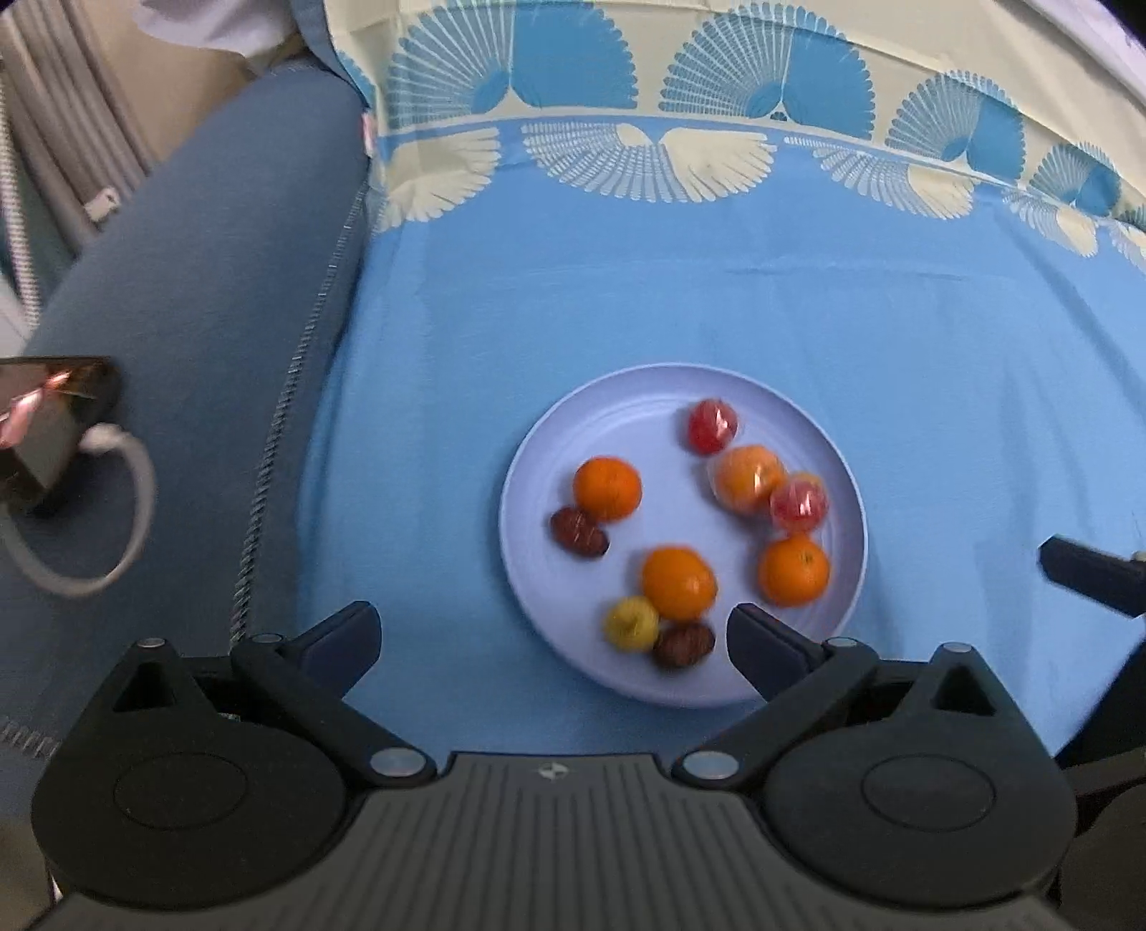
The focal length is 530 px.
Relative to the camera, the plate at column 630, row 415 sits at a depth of 0.315 m.
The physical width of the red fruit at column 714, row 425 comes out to 0.030 m.
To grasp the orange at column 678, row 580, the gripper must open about 0.039 m.
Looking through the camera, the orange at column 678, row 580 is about 0.243 m away.
